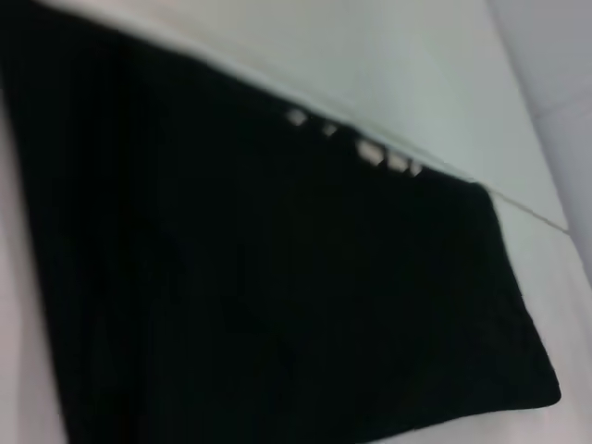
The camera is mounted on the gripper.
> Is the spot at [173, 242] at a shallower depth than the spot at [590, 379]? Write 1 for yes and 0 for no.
1
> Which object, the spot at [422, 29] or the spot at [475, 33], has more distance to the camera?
the spot at [475, 33]
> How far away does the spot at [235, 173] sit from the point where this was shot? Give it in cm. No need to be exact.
32 centimeters
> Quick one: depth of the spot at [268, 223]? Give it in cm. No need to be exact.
33 centimeters
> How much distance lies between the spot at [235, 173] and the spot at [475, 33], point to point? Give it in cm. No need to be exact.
73 centimeters
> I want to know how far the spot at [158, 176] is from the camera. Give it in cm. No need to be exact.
28 centimeters
